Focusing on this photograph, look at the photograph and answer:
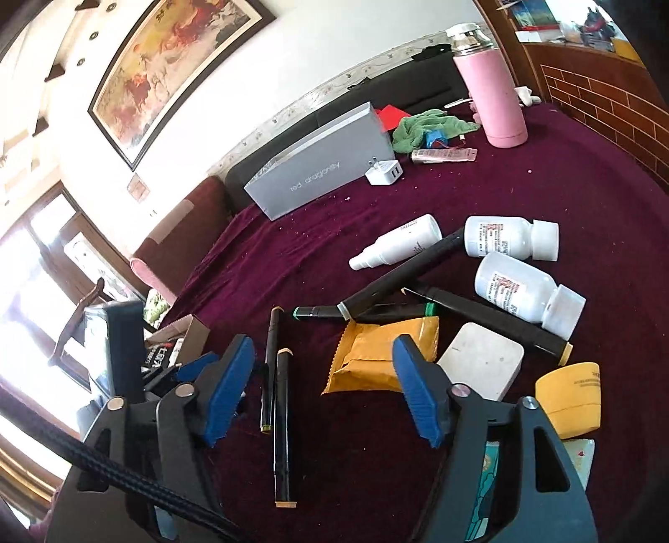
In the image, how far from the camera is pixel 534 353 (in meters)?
0.112

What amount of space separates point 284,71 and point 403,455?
1805 mm

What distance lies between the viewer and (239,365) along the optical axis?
0.096 meters

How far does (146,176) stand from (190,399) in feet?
8.503

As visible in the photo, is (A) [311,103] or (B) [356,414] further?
(A) [311,103]

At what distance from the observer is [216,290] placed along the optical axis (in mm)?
467

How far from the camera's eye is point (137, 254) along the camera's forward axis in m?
1.182

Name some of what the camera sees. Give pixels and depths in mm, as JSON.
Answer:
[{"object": "orange pouch", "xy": [376, 355], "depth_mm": 153}]

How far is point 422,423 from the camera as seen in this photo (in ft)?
0.237

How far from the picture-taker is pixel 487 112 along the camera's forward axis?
0.779ft

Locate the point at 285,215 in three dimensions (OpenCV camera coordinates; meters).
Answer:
(-0.073, -0.119, 0.509)

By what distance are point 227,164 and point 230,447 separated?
1.970 meters

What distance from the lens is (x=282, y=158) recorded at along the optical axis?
59.1cm

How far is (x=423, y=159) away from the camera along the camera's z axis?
0.339 meters

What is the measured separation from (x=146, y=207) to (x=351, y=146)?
2.574 meters

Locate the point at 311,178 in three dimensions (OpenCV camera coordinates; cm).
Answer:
(-1.7, -17.4, 44.7)

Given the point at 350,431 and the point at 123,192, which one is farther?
the point at 123,192

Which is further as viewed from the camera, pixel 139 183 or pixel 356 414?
pixel 139 183
